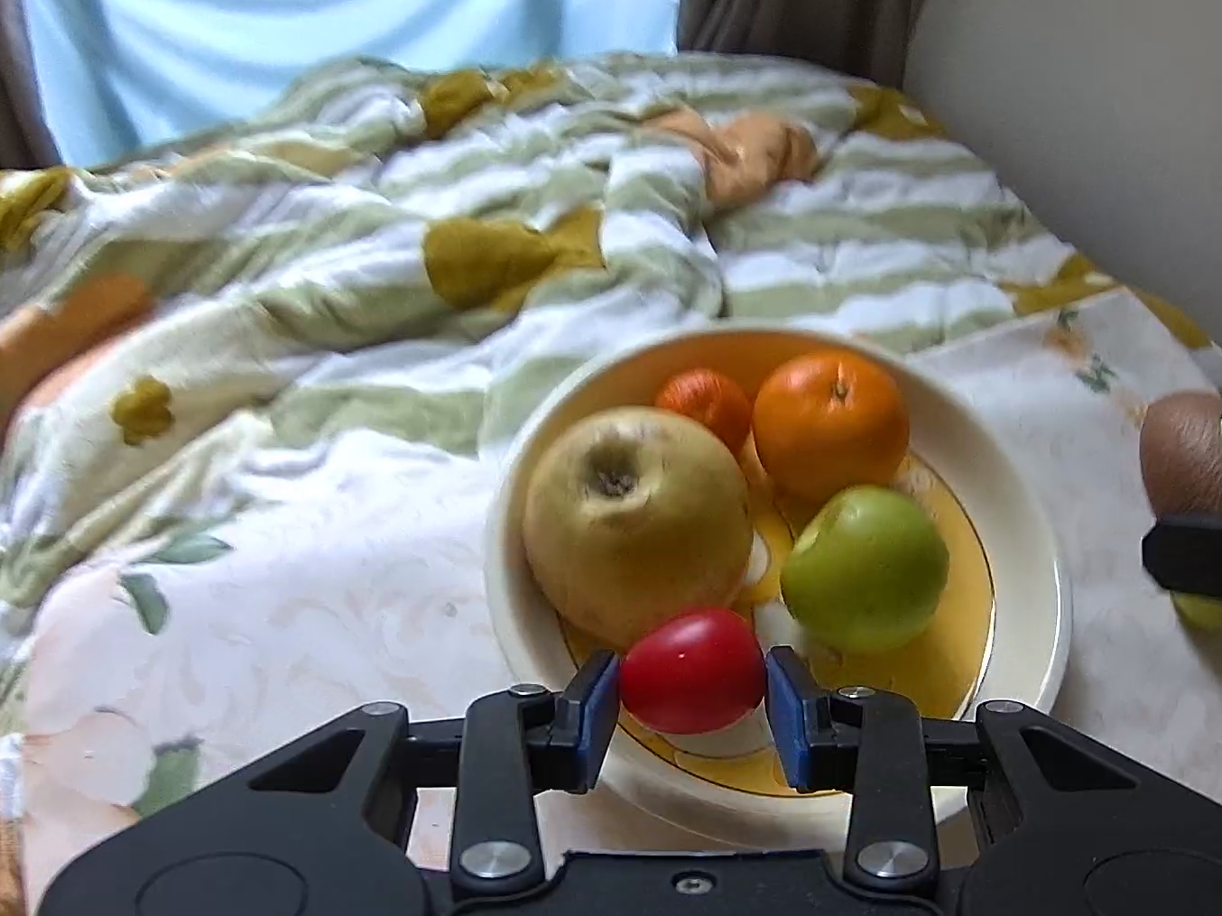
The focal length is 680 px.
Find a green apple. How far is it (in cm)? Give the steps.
Pixel: (865, 569)
Opposite edges: (826, 649), (911, 496)
Size in the image = sqrt((911 - 826)**2 + (649 - 496)**2) = 175 px
Physical size ~ 5.3 cm
Distance = focal length * physical size / size in the image = 680 * 5.3 / 175 = 20.6 cm
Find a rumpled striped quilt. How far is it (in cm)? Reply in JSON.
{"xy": [513, 181], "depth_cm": 69.3}
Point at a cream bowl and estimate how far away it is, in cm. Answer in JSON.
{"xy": [1041, 578], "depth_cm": 21.7}
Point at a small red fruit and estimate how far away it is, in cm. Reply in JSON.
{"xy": [691, 670], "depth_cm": 13.2}
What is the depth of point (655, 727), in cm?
14.0
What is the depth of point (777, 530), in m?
0.244
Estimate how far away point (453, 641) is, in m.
0.215
